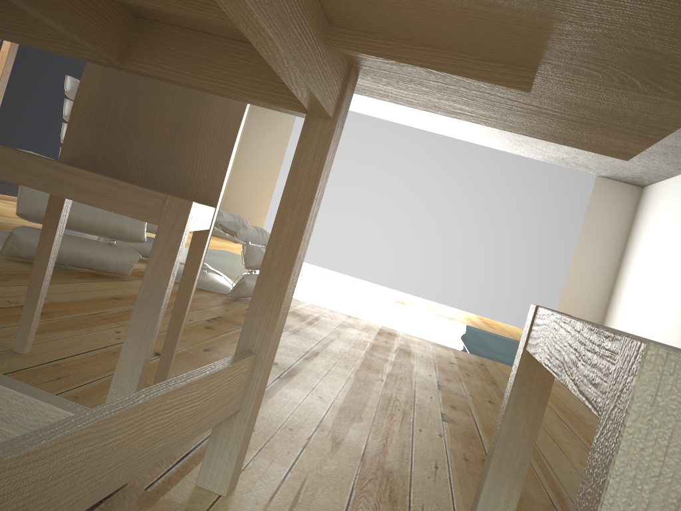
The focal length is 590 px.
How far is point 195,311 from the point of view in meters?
2.43

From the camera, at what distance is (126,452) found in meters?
0.59

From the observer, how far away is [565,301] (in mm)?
8554

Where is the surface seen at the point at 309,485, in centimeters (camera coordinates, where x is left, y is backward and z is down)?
(6, -108, 45)

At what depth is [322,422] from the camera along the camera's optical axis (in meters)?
1.47

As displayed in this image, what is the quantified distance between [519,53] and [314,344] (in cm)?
194

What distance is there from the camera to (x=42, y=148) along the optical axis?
505 cm

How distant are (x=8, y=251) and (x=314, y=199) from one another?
1879 mm

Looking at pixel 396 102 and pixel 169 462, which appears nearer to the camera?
pixel 169 462

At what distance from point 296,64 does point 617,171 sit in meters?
8.28

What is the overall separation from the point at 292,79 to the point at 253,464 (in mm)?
719

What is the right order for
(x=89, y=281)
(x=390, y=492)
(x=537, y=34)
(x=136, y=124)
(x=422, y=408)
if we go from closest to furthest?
(x=537, y=34) → (x=390, y=492) → (x=136, y=124) → (x=422, y=408) → (x=89, y=281)

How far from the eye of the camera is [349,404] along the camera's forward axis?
1710 millimetres

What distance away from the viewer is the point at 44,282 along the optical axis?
131cm

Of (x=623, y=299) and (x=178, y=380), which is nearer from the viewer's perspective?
(x=178, y=380)

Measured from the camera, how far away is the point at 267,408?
1449 mm

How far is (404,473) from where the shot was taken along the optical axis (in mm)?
1287

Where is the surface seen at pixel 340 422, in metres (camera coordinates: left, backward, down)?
(0.00, -1.51, 0.48)

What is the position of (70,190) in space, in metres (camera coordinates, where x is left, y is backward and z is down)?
(0.41, -0.89, -0.07)

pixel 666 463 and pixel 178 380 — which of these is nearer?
pixel 666 463

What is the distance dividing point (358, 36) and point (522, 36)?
0.22 m

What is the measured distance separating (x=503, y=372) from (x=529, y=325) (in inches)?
113

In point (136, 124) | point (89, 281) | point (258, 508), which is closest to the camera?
point (258, 508)
